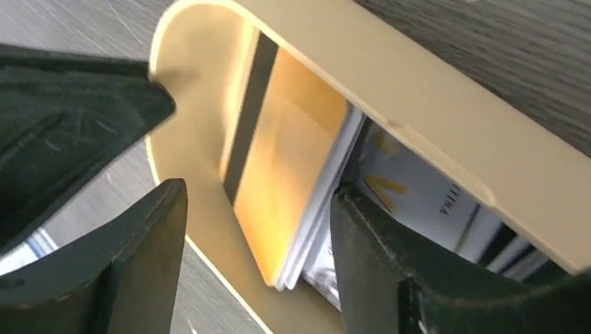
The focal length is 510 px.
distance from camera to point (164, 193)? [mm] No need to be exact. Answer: About 129 mm
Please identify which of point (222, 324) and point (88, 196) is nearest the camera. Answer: Point (222, 324)
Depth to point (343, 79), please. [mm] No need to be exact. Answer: About 106 mm
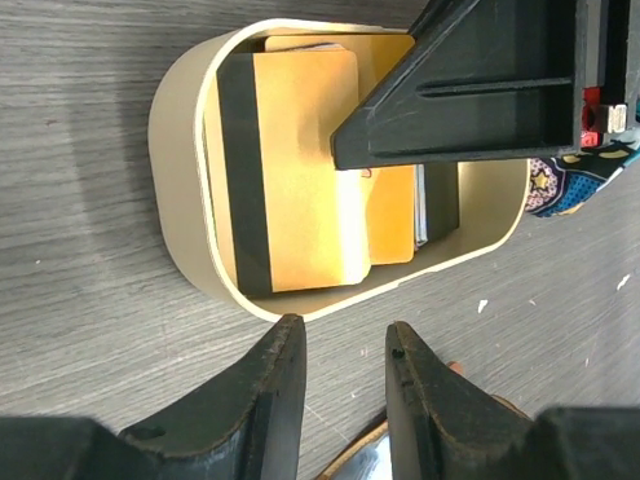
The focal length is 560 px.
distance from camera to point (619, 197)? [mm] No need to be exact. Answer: About 474 mm
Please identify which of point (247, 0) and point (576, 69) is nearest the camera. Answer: Point (576, 69)
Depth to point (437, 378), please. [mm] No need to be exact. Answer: About 94 mm
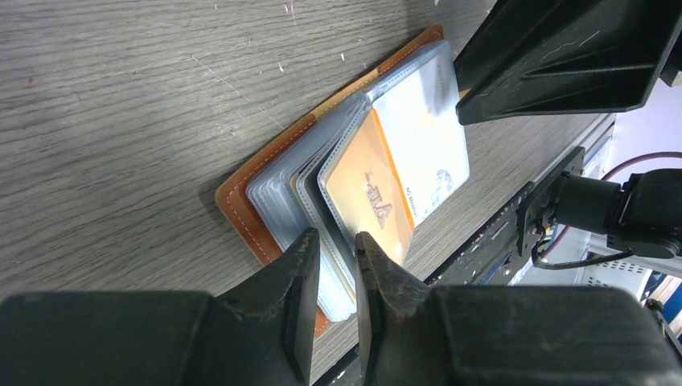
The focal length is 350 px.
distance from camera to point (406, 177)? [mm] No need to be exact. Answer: About 191 mm
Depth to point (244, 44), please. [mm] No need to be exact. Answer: About 127 mm
